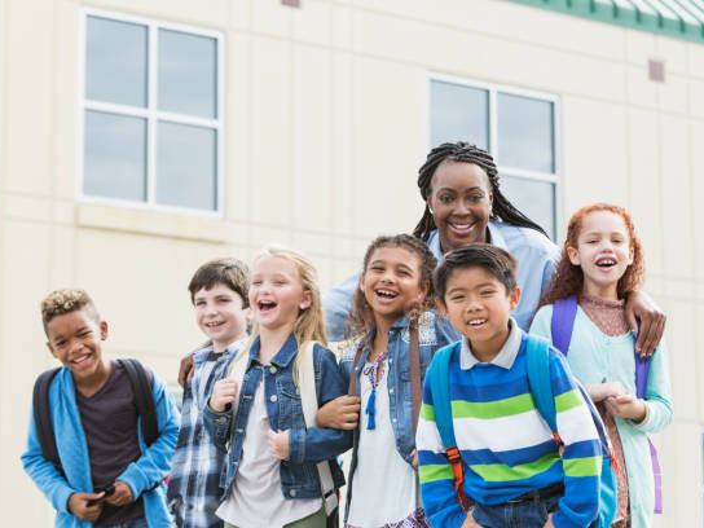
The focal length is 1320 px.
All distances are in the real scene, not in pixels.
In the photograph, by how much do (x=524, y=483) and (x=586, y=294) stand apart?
110 cm

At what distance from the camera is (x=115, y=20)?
11.8m

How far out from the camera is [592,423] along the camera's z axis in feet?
14.7

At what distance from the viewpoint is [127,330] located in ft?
37.0

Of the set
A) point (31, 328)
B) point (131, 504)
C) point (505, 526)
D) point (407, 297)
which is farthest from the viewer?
point (31, 328)

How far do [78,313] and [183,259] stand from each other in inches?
208

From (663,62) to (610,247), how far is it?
33.2 feet

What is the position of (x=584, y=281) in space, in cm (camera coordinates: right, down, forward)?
(95, 7, 541)

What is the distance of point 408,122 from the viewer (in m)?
13.1

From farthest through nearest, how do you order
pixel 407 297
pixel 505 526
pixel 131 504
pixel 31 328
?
pixel 31 328 → pixel 131 504 → pixel 407 297 → pixel 505 526

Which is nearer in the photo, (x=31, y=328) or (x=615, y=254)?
(x=615, y=254)

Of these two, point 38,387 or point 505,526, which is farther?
point 38,387

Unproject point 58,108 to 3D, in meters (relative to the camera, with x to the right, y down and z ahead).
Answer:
(-2.51, -1.34, 11.30)

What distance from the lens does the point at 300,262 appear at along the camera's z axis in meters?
5.87

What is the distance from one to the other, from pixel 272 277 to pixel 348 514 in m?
1.11

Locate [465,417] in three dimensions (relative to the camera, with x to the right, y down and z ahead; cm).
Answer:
(40, 54, 469)

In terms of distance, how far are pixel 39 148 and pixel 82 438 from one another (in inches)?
209

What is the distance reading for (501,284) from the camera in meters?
4.73

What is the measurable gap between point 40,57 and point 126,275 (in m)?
2.00

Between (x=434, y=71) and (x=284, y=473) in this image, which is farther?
(x=434, y=71)

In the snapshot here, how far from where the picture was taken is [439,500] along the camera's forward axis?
470 centimetres

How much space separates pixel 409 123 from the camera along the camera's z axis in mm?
13136

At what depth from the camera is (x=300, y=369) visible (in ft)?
18.5
